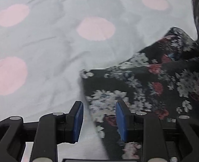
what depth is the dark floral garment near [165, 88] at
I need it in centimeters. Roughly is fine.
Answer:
28 cm.
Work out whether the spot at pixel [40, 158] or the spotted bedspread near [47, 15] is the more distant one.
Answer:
The spotted bedspread near [47, 15].
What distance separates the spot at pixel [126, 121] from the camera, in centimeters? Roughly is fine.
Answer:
10 cm.
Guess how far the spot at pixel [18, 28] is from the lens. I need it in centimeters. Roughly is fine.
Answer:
34 cm.
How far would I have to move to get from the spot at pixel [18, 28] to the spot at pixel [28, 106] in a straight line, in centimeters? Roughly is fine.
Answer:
17 cm.
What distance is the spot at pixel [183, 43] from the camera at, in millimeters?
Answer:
297 mm.
